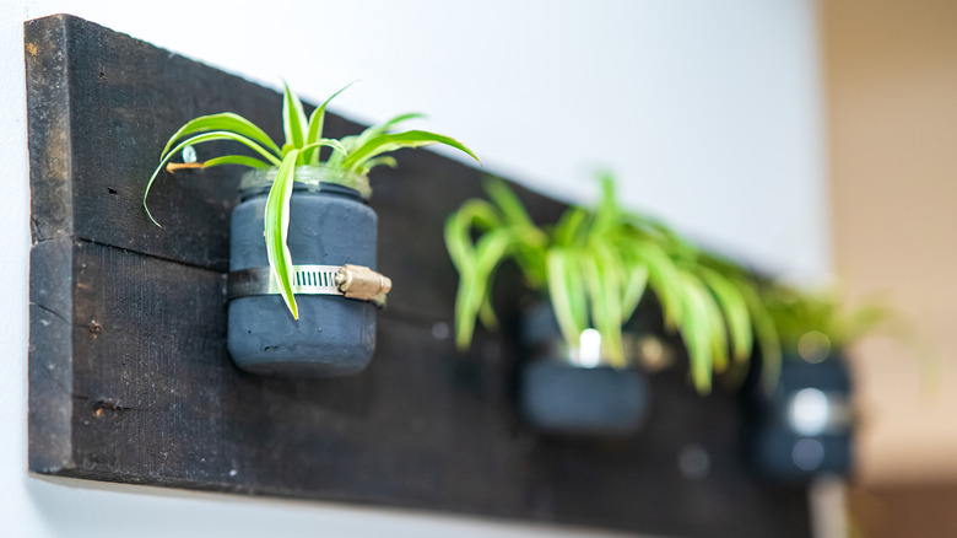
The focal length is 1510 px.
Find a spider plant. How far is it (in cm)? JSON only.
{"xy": [290, 159], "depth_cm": 81.9}
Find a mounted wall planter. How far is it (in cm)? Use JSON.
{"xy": [303, 232], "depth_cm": 84.3}
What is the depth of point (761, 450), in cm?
134.5
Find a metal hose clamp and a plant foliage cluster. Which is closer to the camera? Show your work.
Metal hose clamp: at (314, 283), depth ≈ 83.2 cm
Plant foliage cluster: at (610, 279), depth ≈ 102.2 cm
Compare the depths: 83.2 < 102.2
Answer: metal hose clamp
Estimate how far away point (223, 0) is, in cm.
92.1
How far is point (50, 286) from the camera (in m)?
0.796
